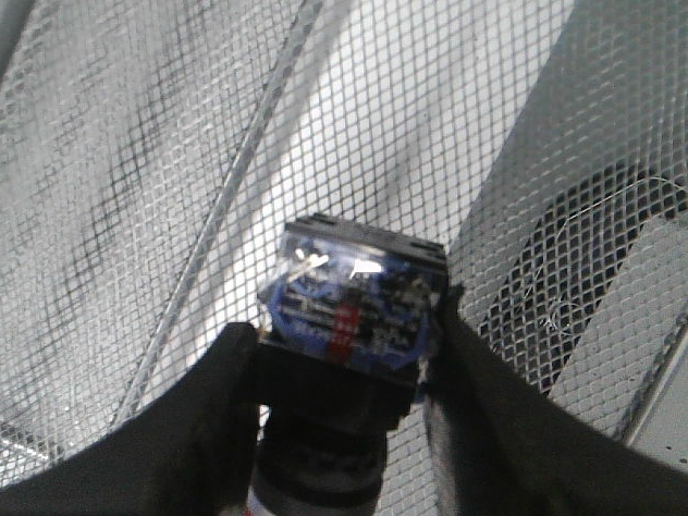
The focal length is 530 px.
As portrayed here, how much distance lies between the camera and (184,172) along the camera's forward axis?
239 mm

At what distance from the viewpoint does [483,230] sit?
240mm

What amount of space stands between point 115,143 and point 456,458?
0.203 m

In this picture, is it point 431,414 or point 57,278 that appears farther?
point 57,278

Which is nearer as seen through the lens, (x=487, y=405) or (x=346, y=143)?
(x=487, y=405)

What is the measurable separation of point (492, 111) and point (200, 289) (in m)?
0.154

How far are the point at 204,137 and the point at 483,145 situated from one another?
0.124 metres

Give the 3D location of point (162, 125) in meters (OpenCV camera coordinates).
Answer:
(-0.080, -0.058, 0.233)

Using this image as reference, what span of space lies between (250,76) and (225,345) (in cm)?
16.1

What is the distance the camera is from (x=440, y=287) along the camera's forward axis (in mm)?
108

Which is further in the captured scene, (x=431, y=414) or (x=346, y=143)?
(x=346, y=143)

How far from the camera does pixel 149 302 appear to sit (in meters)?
0.251

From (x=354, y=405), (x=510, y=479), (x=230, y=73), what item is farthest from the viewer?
(x=230, y=73)

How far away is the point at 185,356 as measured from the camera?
10.05 inches

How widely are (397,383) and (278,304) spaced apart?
29 millimetres

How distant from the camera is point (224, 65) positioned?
23.1cm

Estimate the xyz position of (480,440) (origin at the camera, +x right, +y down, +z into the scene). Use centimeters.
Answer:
(2.0, 2.6, 7.9)

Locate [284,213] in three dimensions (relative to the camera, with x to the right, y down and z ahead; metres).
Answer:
(-0.027, -0.020, 0.241)

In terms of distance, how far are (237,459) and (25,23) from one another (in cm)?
22.2

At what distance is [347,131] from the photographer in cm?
23.4

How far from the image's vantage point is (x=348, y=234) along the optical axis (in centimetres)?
11.3

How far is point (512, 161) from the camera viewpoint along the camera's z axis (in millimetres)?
234

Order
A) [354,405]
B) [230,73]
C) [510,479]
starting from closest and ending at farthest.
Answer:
[510,479]
[354,405]
[230,73]
